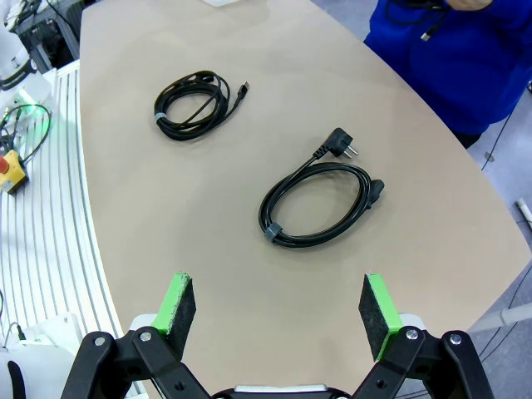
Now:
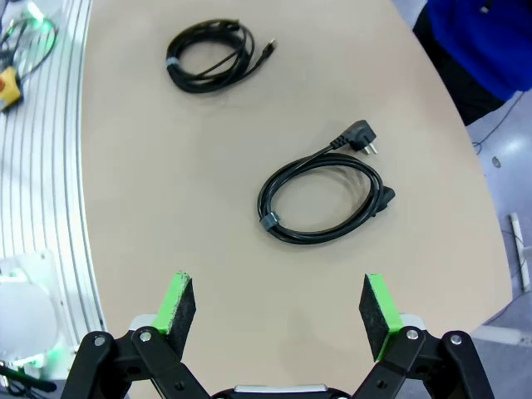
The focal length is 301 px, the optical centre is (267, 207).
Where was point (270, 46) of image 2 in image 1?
[243, 87]
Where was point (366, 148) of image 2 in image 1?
[346, 151]
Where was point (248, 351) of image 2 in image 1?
[279, 361]
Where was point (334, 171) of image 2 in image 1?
[323, 178]
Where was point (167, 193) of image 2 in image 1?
[175, 228]
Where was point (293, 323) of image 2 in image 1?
[317, 325]
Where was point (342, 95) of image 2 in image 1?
[315, 114]
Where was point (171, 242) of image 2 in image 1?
[185, 270]
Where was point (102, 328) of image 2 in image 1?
hidden
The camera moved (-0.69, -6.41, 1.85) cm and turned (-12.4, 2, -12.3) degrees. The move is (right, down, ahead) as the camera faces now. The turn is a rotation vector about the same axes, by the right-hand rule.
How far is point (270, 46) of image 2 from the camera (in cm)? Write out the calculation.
Same point in image 1: (243, 87)
Lens distortion: too large to triangulate
Depth by eye ≈ 40.7 cm
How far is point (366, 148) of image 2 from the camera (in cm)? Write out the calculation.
Same point in image 1: (346, 151)
Lens distortion: too large to triangulate
Depth by eye ≈ 39.3 cm
